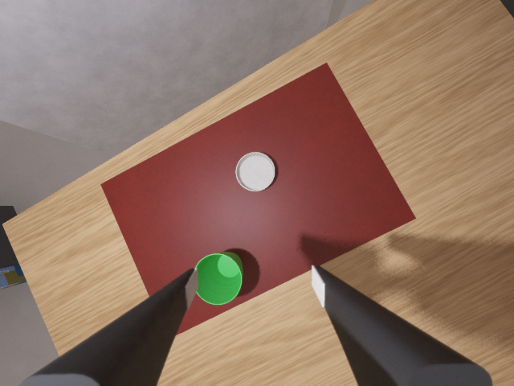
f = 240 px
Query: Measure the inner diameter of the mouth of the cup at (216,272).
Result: 7.6cm.
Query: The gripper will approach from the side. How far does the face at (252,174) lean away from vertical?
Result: 90 deg.
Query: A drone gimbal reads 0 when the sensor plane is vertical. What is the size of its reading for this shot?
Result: 83 deg.
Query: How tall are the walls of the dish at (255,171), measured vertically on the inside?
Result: 1.8cm.
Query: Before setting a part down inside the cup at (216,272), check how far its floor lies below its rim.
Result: 9.2cm.
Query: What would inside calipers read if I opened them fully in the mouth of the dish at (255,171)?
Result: 7.1cm.
